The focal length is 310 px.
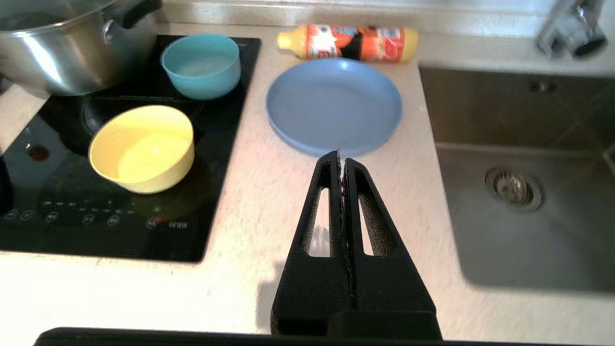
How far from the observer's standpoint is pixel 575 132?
680mm

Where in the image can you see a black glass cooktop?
[158, 231]

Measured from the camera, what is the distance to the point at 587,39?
52.9 cm

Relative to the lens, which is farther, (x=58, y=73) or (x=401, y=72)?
(x=401, y=72)

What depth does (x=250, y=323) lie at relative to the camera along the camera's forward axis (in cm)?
31.4

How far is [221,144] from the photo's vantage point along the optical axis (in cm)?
44.3

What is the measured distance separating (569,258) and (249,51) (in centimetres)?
71.5

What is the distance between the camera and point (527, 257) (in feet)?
1.967

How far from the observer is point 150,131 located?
436mm

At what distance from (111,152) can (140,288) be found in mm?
184

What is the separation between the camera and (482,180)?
69.1 cm

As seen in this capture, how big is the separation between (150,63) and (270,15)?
0.242 metres

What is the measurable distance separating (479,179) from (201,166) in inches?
23.10

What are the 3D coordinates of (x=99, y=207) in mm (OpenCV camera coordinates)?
(-260, 37, 385)

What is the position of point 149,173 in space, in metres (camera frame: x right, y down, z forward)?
(-0.213, -0.005, 0.415)

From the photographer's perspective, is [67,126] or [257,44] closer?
[67,126]

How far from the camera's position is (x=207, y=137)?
1.480 feet
